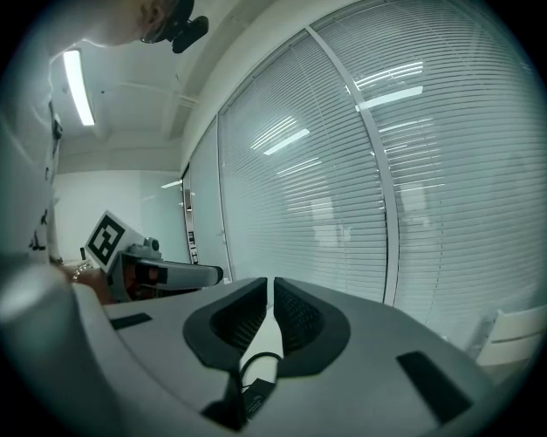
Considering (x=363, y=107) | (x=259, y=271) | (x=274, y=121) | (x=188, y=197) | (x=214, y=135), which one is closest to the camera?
(x=363, y=107)

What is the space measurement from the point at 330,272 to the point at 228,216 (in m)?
0.84

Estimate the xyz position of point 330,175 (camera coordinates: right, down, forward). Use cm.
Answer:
(22.2, -16.8, 47.8)

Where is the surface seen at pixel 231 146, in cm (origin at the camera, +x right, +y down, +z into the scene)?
(-33.3, -56.6, 94.2)

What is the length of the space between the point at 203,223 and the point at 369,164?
5.280ft

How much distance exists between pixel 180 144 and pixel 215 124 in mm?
2319

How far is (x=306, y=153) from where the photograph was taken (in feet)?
1.76

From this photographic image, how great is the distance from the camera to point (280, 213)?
0.67 m

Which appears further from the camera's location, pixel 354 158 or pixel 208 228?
pixel 208 228

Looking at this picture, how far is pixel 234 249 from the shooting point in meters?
1.02

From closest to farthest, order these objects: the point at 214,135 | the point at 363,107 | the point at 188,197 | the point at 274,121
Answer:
the point at 363,107 < the point at 274,121 < the point at 214,135 < the point at 188,197

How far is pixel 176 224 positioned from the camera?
245.6 centimetres

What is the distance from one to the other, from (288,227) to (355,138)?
47.8 cm

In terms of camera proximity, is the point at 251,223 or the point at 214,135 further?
the point at 214,135

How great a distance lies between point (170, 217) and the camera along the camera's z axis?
238.9 centimetres

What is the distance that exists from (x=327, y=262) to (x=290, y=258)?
0.629 feet

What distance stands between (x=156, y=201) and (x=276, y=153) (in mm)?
2918

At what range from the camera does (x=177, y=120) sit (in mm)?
2022

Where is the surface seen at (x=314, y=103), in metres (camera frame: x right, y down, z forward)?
(0.184, -0.522, 0.466)

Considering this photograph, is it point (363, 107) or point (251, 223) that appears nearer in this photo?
point (363, 107)

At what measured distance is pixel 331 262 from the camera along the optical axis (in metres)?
0.51

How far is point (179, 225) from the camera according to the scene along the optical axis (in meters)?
2.49

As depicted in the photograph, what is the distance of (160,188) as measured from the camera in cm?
226.7
